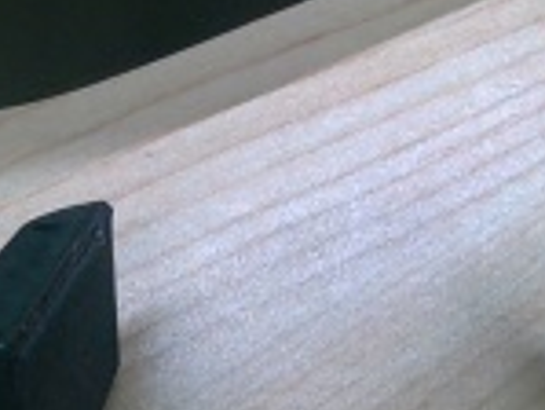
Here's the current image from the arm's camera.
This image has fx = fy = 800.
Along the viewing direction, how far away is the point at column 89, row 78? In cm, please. approximately 12.8 cm
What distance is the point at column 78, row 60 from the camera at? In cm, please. approximately 12.4 cm
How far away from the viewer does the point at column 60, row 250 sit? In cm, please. approximately 8.1 cm
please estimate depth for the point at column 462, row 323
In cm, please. approximately 10.9 cm
